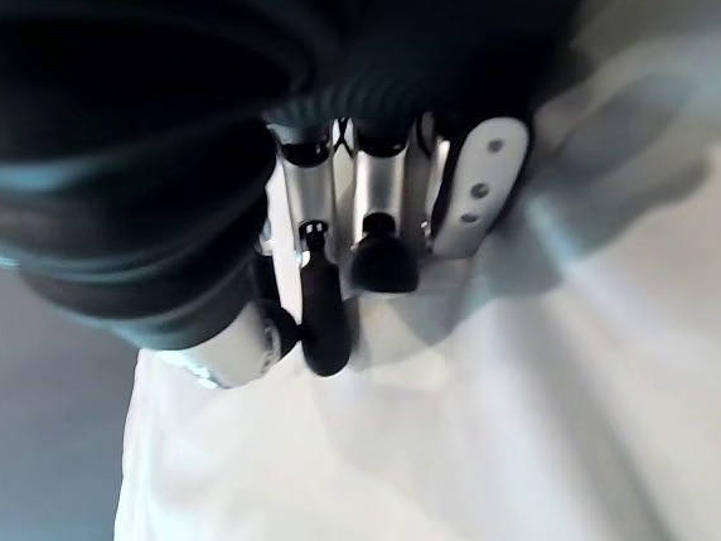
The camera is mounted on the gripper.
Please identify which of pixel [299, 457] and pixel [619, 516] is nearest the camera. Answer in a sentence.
For pixel [299, 457] versus pixel [619, 516], closer to the camera is pixel [619, 516].

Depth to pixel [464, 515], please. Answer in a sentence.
Pixel [464, 515] sits 11.3 cm from the camera.

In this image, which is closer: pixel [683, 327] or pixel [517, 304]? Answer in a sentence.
Out of pixel [683, 327] and pixel [517, 304], closest to the camera is pixel [683, 327].

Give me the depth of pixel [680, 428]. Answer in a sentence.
Pixel [680, 428] has a depth from the camera of 8.1 cm.

